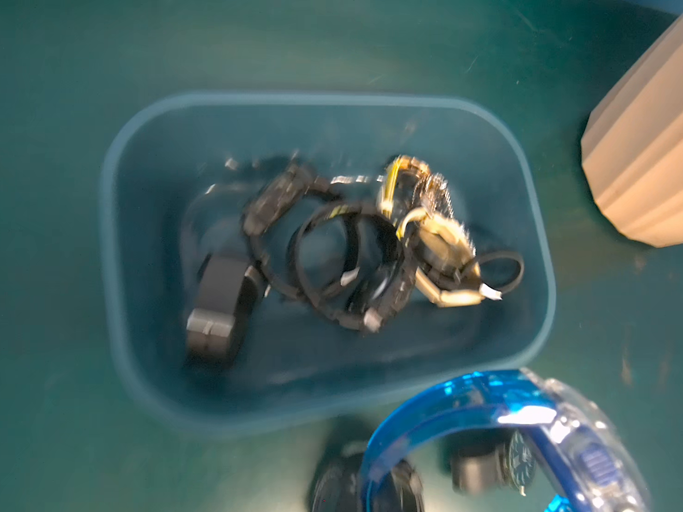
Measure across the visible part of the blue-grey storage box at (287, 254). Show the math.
Real span ≈ 23.7 cm
Opposite edges: (103, 276), (542, 225)
Span in the image = √((542 - 103)² + (276 - 225)²) = 442 px
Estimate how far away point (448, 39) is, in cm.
28.2
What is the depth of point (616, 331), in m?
0.281
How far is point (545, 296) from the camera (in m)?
0.191
